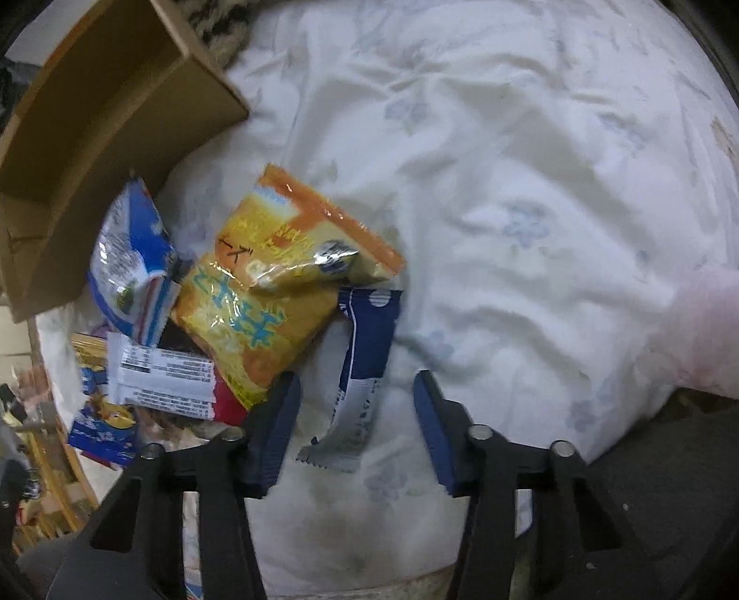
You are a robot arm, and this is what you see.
How much is the distance from the crinkled yellow-orange chip packet near (275, 284) to the soft white floral bedsheet near (534, 181) in inches? Format: JSON
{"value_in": 5.0}
From the camera's point of view, is the spot at (167, 350) or the crinkled yellow-orange chip packet near (275, 284) farther away? Format: JSON
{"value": "spot at (167, 350)"}
From this vantage point, how far off is the soft white floral bedsheet near (534, 181) in inches? Format: JSON
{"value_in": 4.6}
Measure the spot at (377, 299) to the slim navy-and-white wrapper near (362, 369), straight line. I need it in inches. Format: JSON
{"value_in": 1.2}
